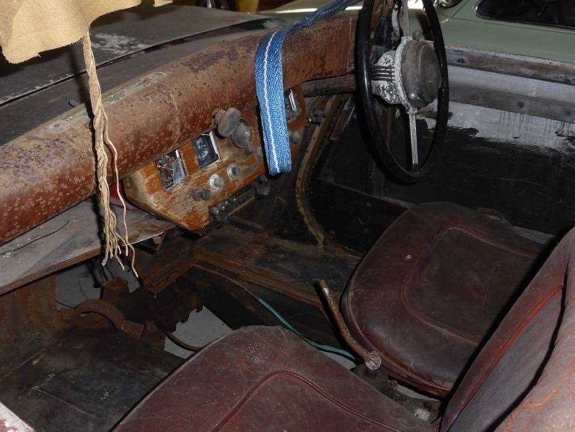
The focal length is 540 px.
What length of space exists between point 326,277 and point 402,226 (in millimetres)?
463

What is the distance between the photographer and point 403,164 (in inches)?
80.3

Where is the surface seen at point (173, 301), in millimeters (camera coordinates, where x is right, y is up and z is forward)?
(-441, -330, 2076)

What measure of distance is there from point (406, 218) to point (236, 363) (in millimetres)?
774

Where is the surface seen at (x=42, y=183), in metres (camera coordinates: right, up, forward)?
(-0.43, 0.06, 0.93)

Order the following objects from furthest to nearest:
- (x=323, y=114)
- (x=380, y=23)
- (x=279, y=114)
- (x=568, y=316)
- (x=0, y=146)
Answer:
(x=323, y=114), (x=380, y=23), (x=279, y=114), (x=0, y=146), (x=568, y=316)

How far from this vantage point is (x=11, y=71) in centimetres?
124

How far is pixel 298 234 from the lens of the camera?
7.29 ft

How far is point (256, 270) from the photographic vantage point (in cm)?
199

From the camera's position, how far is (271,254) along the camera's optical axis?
82.6 inches

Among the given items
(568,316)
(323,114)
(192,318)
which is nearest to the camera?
(568,316)

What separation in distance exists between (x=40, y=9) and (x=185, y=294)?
155 cm

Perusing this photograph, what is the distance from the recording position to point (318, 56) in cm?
151

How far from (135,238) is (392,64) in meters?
0.83

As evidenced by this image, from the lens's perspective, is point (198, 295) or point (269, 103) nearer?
point (269, 103)

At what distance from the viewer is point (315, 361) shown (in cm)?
118

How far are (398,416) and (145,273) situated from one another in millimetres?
1177

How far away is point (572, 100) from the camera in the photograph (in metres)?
1.67

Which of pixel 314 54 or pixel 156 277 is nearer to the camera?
pixel 314 54

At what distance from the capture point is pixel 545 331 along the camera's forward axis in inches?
29.1

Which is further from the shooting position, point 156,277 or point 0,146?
point 156,277

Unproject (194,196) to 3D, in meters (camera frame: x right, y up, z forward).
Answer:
(-0.24, 0.05, 1.35)

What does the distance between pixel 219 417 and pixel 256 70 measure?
31.6 inches
